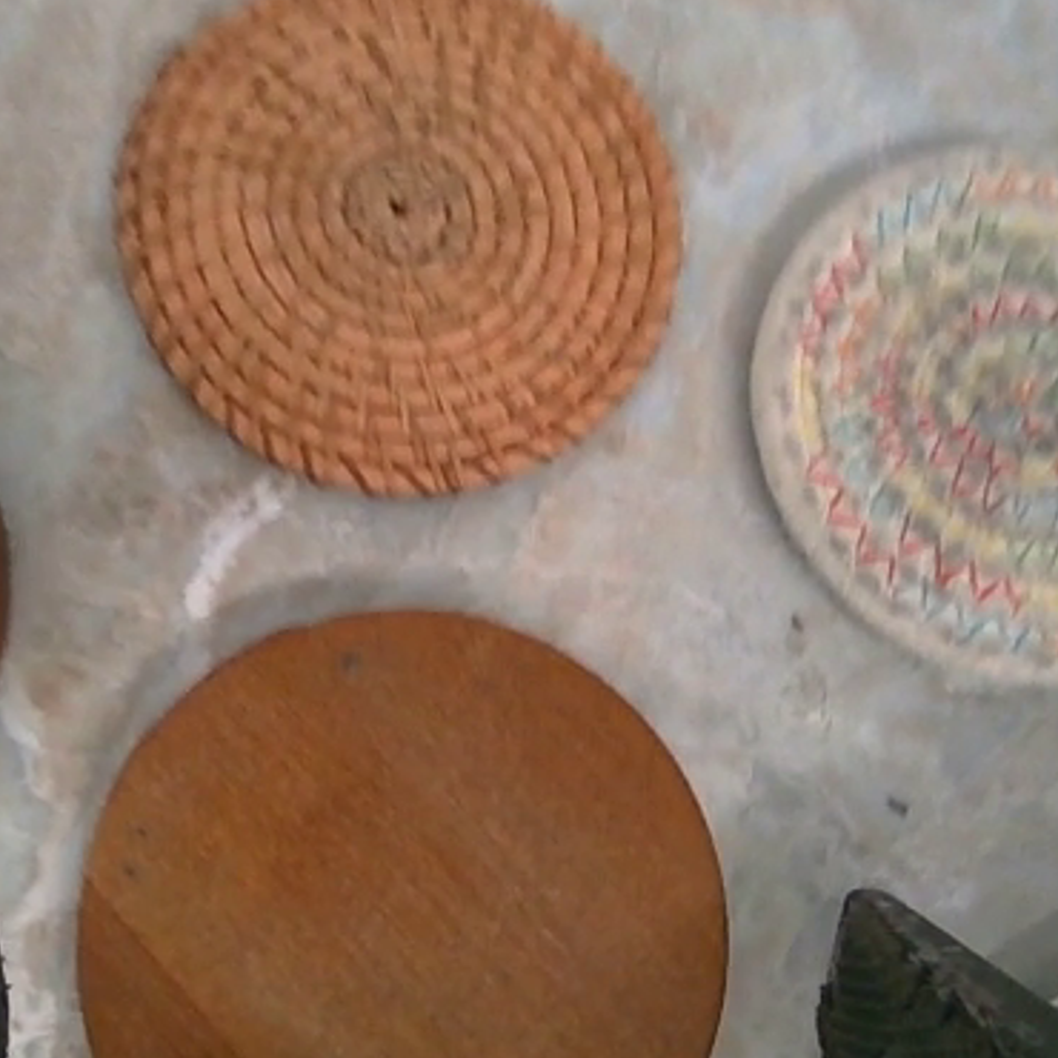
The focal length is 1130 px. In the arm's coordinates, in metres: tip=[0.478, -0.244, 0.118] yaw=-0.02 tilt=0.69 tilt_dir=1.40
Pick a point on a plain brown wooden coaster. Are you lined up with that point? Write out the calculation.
Plain brown wooden coaster: at (407, 916)
Going straight down, the gripper lands at: (343, 879)
Offset right in the image ≈ 0.011 m
Offset up in the image ≈ -0.007 m
Image right, in the arm's axes = (cos(yaw), sin(yaw)) = (cos(-0.02), sin(-0.02)) = (1.000, -0.020)
Image up, in the arm's axes = (-sin(yaw), cos(yaw)) = (0.020, 1.000)
Move = offset right · image right + offset up · image up = 0.011 · (1.000, -0.020) + (-0.007) · (0.020, 1.000) = (0.011, -0.007) m
Target = tip + move = (0.478, -0.244) + (0.011, -0.007) = (0.489, -0.251) m
Length of the move = √(0.011² + (-0.007)²) = 0.013 m
Lined up (within 0.02 m)? 0.013 < 0.02, so yes
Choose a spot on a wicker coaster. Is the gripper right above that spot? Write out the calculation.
Wicker coaster: at (398, 224)
Going straight down, the gripper lands at: (343, 879)
Offset right in the image ≈ 0.010 m
Offset up in the image ≈ 0.119 m
Image right, in the arm's axes = (cos(yaw), sin(yaw)) = (cos(-0.02), sin(-0.02)) = (1.000, -0.020)
Image up, in the arm's axes = (-sin(yaw), cos(yaw)) = (0.020, 1.000)
Move = offset right · image right + offset up · image up = 0.010 · (1.000, -0.020) + 0.119 · (0.020, 1.000) = (0.012, 0.119) m
Target = tip + move = (0.478, -0.244) + (0.012, 0.119) = (0.490, -0.125) m
Length of the move = √(0.012² + 0.119²) = 0.120 m
Lined up (within 0.02 m)? 0.120 ≥ 0.02, so no
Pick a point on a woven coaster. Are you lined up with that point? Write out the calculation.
Woven coaster: at (1016, 401)
Going straight down, the gripper lands at: (343, 879)
Offset right in the image ≈ 0.130 m
Offset up in the image ≈ 0.088 m
Image right, in the arm's axes = (cos(yaw), sin(yaw)) = (cos(-0.02), sin(-0.02)) = (1.000, -0.020)
Image up, in the arm's axes = (-sin(yaw), cos(yaw)) = (0.020, 1.000)
Move = offset right · image right + offset up · image up = 0.130 · (1.000, -0.020) + 0.088 · (0.020, 1.000) = (0.132, 0.085) m
Target = tip + move = (0.478, -0.244) + (0.132, 0.085) = (0.610, -0.159) m
Length of the move = √(0.132² + 0.085²) = 0.157 m
Lined up (within 0.02 m)? 0.157 ≥ 0.02, so no
